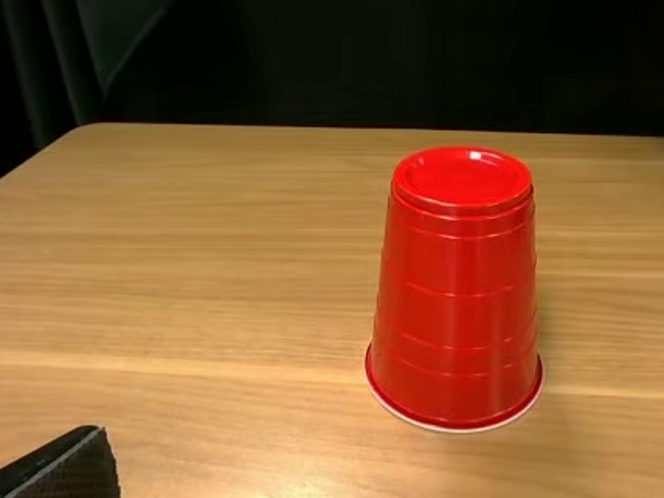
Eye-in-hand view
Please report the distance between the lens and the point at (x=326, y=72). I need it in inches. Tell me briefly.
27.6 in.
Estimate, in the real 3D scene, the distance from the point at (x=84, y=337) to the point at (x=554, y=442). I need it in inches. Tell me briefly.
Approximately 10.6 in.
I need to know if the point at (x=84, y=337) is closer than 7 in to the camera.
No.
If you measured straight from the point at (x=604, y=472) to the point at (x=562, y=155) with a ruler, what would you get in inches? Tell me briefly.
~13.8 in
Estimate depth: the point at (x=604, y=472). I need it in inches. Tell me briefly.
The point at (x=604, y=472) sits about 10.2 in away.
